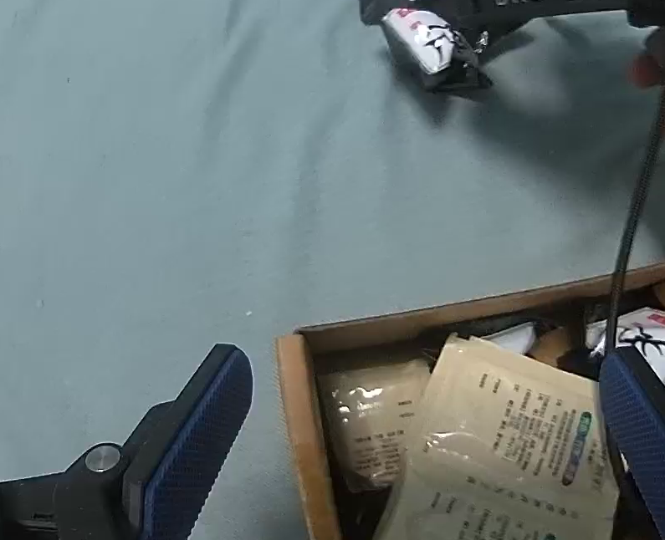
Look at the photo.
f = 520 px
**For the cardboard box @ (299,442) and the white printed packet @ (423,37), which is farther from the camera?
(A) the white printed packet
(B) the cardboard box**
A

**Please tell me the depth of the spot at (442,174) as seen from the camera.
(A) 12 centimeters
(B) 23 centimeters**
B

**Could you estimate how far the spot at (199,254) is from the camera?
(A) 22 centimeters
(B) 14 centimeters**
A

**Does the spot at (461,93) sit beyond the 30 centimeters mark from the camera?
(A) Yes
(B) No**
B

**Which object has the greater depth, the spot at (516,486) or the spot at (473,294)?
(A) the spot at (516,486)
(B) the spot at (473,294)**
B

**Does the spot at (483,450) fall at a range of less than 7 centimeters from the camera?
(A) Yes
(B) No**
B

**Is the spot at (647,529) in excess of 10 centimeters from the lens?
(A) No
(B) Yes**
B

